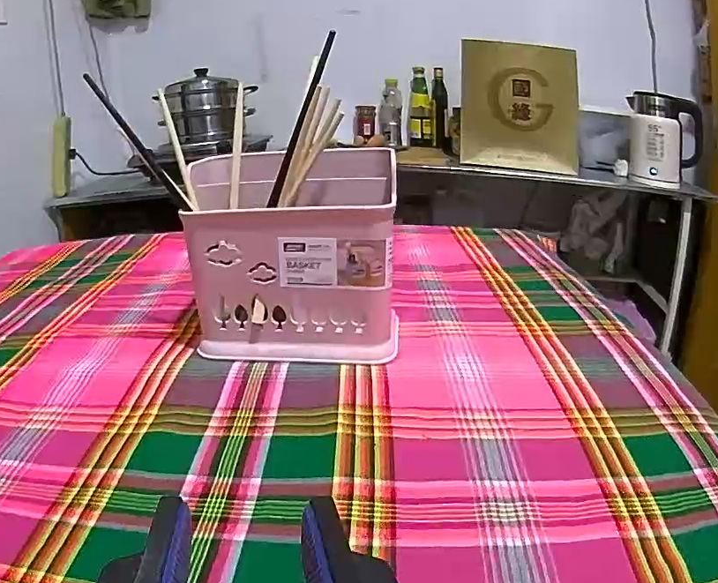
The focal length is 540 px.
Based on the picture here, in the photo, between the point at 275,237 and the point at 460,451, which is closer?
the point at 460,451

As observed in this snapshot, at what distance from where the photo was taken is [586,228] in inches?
61.79

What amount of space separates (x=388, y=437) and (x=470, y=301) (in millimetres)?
225

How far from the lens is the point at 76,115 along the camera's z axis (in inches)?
56.82

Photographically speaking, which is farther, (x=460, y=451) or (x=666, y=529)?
(x=460, y=451)

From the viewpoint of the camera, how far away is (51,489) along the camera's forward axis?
0.241 metres

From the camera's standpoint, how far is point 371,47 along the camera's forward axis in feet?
5.308

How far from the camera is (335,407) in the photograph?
32.3cm

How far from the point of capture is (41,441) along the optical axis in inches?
11.04

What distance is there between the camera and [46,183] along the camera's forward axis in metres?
1.339

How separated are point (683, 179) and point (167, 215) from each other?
146.9 centimetres

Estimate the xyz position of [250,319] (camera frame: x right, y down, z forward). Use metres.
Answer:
(-0.077, 0.020, 0.378)

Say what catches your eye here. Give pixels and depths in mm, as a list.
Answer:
- pink plastic utensil basket (292, 264): 360 mm
- white kettle (658, 140): 1185 mm

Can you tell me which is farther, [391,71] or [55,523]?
[391,71]

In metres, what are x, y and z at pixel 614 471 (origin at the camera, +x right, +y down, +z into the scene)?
(0.145, 0.090, 0.264)

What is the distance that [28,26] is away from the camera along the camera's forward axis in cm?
119.6

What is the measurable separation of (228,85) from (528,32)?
3.125 ft

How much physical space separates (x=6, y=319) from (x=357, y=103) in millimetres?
1412
